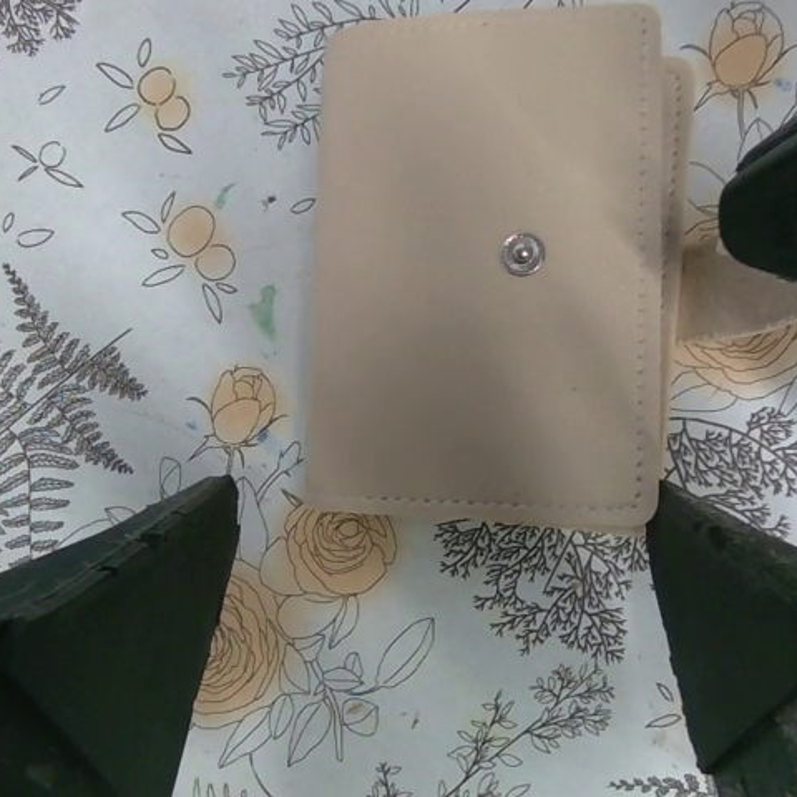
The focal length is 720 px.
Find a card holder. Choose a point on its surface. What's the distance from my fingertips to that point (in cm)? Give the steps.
Where the fingertips would meet: pixel (436, 496), depth ~ 14.9 cm
Card holder: pixel (487, 268), depth ~ 14.2 cm
Ahead = object depth - fingertip depth = 14.2 - 14.9 = -0.7 cm
Right of the fingertips ~ 1.0 cm
Down from the fingertips ~ -4.6 cm
Straight-line distance = sqrt(ahead**2 + right**2 + down**2) = sqrt((-0.7)**2 + 1.0**2 + (-4.6)**2) = 4.8 cm
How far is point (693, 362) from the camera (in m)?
0.159
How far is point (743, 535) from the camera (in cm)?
11.0
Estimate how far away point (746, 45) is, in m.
0.157
